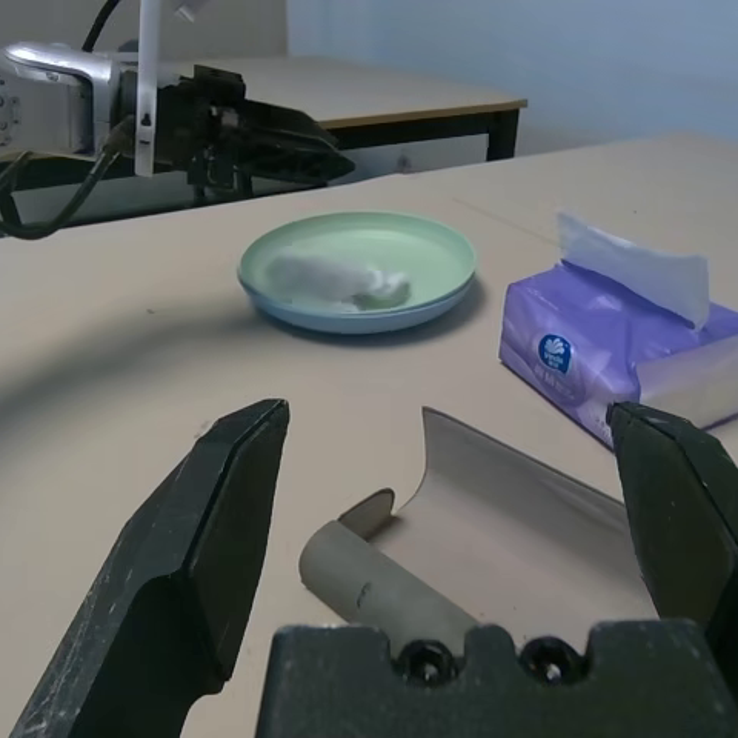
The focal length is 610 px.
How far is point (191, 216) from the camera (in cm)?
66.1
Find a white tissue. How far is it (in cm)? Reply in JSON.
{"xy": [672, 280], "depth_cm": 31.0}
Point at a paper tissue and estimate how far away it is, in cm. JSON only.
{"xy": [621, 323], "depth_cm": 33.7}
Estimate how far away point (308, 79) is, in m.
1.707
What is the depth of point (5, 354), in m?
0.402
